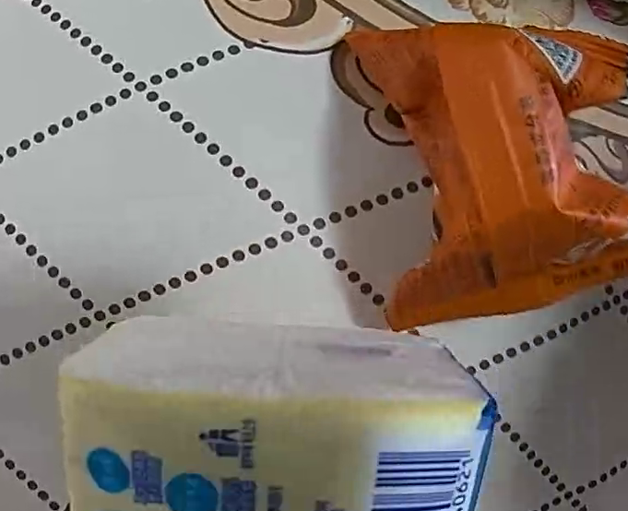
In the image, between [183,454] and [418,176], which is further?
[418,176]

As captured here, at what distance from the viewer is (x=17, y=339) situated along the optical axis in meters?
0.15

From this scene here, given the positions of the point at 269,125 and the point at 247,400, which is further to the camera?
the point at 269,125

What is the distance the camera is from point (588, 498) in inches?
6.65

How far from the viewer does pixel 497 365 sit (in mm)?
165

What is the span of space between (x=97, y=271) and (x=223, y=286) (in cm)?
3.7

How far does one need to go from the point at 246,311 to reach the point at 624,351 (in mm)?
126

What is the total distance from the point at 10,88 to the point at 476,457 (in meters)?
0.16

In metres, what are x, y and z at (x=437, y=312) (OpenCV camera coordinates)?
(0.032, 0.014, 0.143)

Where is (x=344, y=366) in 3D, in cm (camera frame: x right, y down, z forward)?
(0.5, 1.7, 8.7)

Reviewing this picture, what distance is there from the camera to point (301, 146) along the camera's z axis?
0.528 ft

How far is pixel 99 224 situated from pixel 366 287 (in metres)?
0.08

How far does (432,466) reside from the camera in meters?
0.08

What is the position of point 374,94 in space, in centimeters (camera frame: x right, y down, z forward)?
(1.8, -4.8, 16.3)

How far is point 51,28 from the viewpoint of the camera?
6.05 inches

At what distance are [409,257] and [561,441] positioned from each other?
0.263ft

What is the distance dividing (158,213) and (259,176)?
31 mm

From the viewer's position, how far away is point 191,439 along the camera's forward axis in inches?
2.78

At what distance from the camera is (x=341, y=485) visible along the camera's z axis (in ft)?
0.24

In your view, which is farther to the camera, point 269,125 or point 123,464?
point 269,125

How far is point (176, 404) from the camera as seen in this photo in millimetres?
71
